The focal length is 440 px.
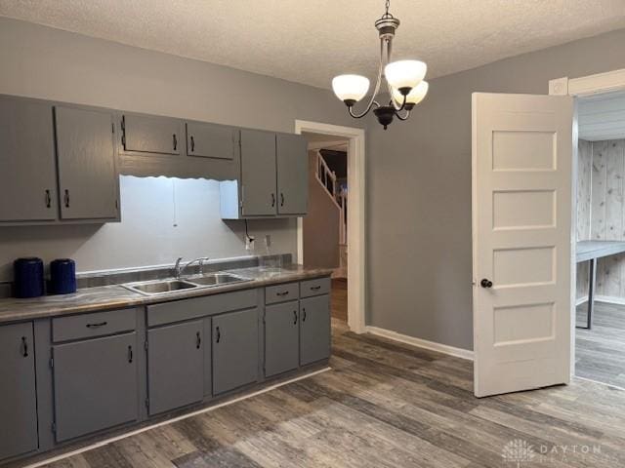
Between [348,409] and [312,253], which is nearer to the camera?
[348,409]

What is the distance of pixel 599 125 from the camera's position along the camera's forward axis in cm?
511

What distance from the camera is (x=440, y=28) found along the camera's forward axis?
2.96 meters

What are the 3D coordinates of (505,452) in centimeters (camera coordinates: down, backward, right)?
(124, -247, 109)

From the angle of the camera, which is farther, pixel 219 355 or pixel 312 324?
pixel 312 324

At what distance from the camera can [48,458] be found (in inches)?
96.4

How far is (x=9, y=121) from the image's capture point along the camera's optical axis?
2.45 metres

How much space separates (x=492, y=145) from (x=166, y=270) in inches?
102

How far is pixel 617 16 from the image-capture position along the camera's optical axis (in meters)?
2.79

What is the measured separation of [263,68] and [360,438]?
2.99 m

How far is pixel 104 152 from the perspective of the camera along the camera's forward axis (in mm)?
2783

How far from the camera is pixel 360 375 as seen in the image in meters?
3.65

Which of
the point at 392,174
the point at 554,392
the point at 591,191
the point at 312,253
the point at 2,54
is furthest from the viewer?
the point at 312,253

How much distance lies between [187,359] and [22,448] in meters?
0.97

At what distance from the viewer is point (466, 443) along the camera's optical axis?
2.58 meters

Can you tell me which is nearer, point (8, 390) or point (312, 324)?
point (8, 390)

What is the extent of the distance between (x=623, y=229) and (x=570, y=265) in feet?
12.3

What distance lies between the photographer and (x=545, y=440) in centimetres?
260

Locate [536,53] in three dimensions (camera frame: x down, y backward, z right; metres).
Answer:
(-1.43, -3.44, 1.77)

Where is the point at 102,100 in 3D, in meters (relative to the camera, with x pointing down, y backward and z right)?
(-0.94, -3.07, -1.48)

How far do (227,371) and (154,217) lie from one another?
1282 mm

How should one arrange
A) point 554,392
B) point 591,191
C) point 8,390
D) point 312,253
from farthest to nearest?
point 312,253, point 591,191, point 554,392, point 8,390

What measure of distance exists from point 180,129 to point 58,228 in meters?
1.05
